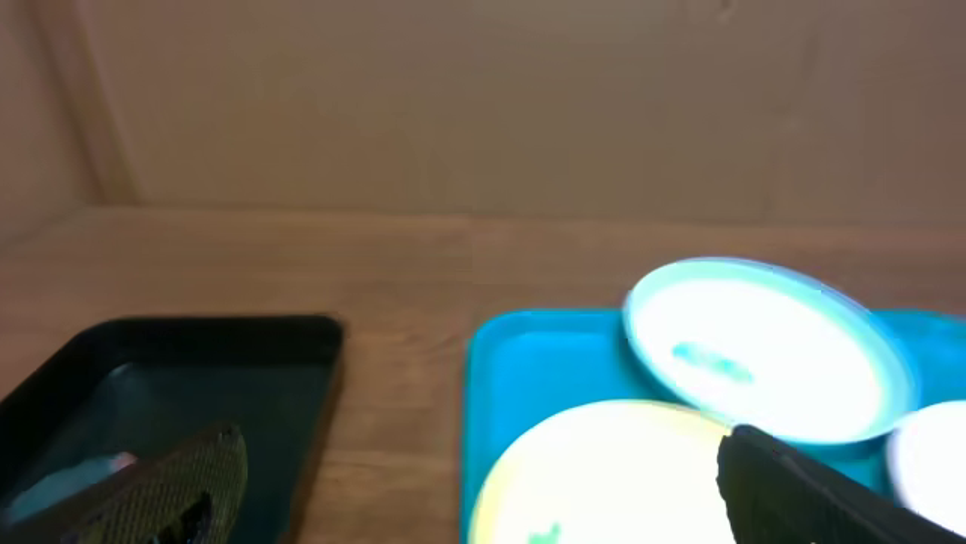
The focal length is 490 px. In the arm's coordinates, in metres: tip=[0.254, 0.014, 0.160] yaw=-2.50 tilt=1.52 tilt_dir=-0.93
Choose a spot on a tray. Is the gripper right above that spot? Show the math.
Tray: pixel (529, 380)
Spot straight below the gripper: below the image
Error right in the image ≈ 0.036 m
Error up in the image ≈ 0.204 m
Image right, in the arm's axes = (cos(yaw), sin(yaw)) = (cos(-2.50), sin(-2.50)) = (-0.801, -0.598)
Image up, in the arm's axes = (-sin(yaw), cos(yaw)) = (0.598, -0.801)
Move = error right · image right + error up · image up = 0.036 · (-0.801, -0.598) + 0.204 · (0.598, -0.801) = (0.093, -0.185) m
New position = tip + move = (0.254, 0.014) + (0.093, -0.185) = (0.347, -0.171) m
Length of the move = √(0.093² + (-0.185)²) = 0.207 m
Lined up (within 0.02 m)? 0.207 ≥ 0.02, so no
